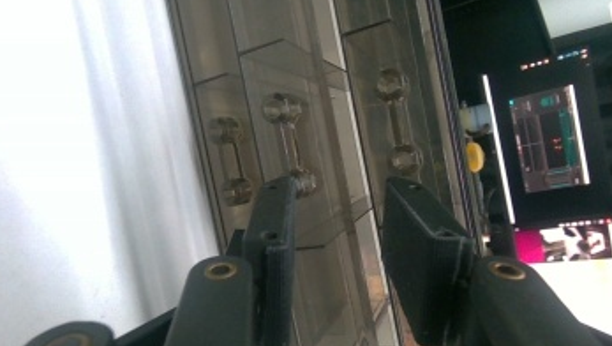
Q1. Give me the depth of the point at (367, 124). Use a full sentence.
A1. The camera sees the point at (367, 124) at a depth of 13.7 cm.

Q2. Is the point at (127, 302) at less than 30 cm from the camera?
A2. yes

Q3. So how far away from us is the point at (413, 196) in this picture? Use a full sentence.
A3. In camera coordinates, the point at (413, 196) has a depth of 9.0 cm.

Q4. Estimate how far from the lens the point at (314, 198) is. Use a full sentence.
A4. Along the camera's viewing axis, the point at (314, 198) is 13.5 cm out.

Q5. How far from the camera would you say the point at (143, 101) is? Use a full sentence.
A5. The depth of the point at (143, 101) is 14.6 cm.

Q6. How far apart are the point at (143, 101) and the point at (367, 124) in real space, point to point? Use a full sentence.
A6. The point at (143, 101) and the point at (367, 124) sit about 8.5 cm from each other.

